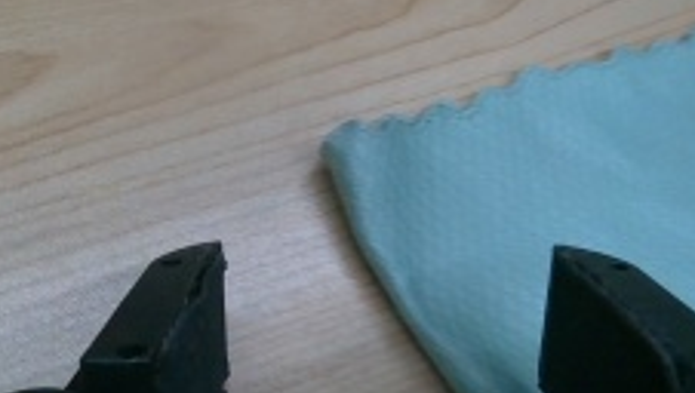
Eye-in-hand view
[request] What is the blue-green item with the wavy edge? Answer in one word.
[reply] Cloth
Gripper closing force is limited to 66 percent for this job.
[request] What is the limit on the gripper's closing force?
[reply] The closing force is limited to 66 percent.
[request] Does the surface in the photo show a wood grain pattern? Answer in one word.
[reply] Yes
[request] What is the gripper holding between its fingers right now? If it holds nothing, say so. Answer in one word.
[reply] Nothing
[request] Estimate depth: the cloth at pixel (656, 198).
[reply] That's 14.8 centimetres.
